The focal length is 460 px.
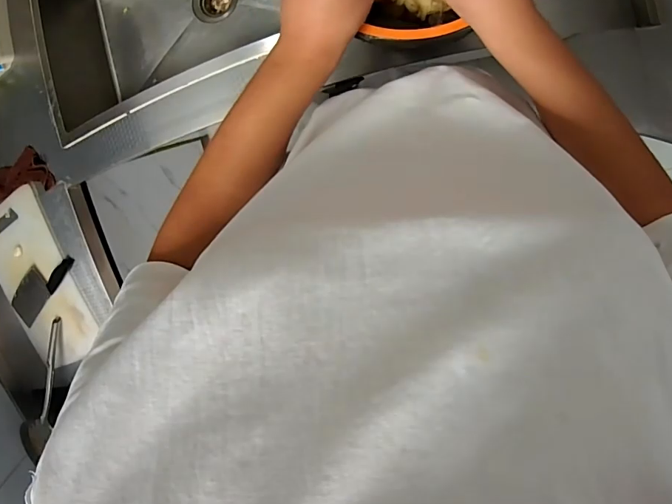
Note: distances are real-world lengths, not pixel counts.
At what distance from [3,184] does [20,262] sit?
0.189m

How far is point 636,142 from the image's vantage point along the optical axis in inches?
12.35

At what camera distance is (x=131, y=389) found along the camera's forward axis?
0.200 m

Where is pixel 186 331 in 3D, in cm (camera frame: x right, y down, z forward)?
(-7.5, 3.9, 21.7)

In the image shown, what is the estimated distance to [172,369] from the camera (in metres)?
0.208

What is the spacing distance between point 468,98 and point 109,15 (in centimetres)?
94.2

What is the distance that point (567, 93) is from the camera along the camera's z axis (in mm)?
308

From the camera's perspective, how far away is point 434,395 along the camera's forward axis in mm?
181

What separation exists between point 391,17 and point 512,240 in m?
0.352

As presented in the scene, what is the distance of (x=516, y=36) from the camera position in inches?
12.00

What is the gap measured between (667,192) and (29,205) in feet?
3.635

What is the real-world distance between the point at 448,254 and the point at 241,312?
0.108 metres

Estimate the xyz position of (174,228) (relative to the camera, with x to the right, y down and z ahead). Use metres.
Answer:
(-0.139, -0.021, 0.375)

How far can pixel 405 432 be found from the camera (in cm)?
17.4

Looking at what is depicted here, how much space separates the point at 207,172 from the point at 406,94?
0.571ft

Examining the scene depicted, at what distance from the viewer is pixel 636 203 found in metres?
0.312

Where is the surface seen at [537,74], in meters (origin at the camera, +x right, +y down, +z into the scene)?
(0.153, -0.141, 0.311)

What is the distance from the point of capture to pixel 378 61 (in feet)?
2.487
